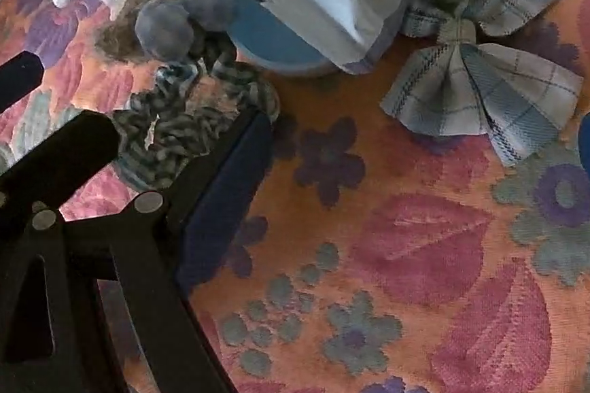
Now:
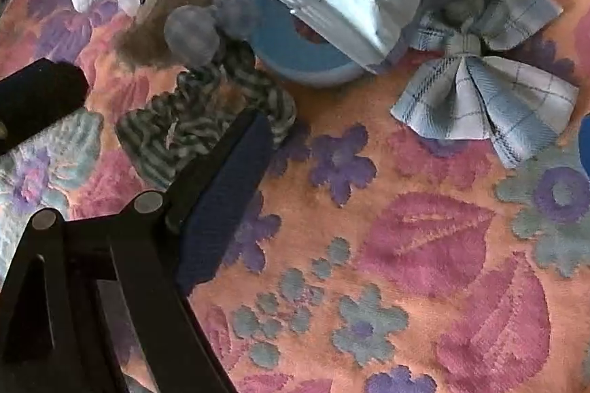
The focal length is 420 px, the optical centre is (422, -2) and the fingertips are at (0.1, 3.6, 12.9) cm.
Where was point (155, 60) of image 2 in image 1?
[130, 57]
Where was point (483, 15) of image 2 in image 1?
out of view
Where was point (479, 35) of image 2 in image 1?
[474, 19]
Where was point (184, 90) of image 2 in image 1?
[163, 87]
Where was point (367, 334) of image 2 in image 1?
[358, 344]
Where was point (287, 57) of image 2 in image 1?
[268, 48]
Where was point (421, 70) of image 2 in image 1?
[412, 59]
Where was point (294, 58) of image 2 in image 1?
[275, 49]
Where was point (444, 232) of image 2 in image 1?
[439, 237]
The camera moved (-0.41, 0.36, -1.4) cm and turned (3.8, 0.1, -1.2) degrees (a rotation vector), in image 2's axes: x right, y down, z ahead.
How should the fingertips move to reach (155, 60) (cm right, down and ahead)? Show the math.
Same point in image 1: (130, 57)
Lens distortion: too large to triangulate
Estimated depth ≈ 13.7 cm
Right of the camera ≈ -10.3 cm
Down from the camera ≈ 2.4 cm
Offset = (right, down, depth) - fingertips = (-10.3, 2.4, 13.7) - (0.1, 3.6, 12.9) = (-10.4, -1.2, 0.8) cm
Between the fingers? no
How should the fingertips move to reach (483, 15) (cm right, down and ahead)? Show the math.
Same point in image 1: out of view, so can't triangulate
Estimated depth ≈ 17.3 cm
Right of the camera = (x - centre x) * depth / focal length = (483 - 422) * 17.3 / 420 = 2.5 cm
Down from the camera = (y - centre y) * depth / focal length = (15 - (-2)) * 17.3 / 420 = 0.7 cm
Offset = (right, down, depth) - fingertips = (2.5, 0.7, 17.3) - (0.1, 3.6, 12.9) = (2.4, -2.9, 4.4) cm
Between the fingers? no
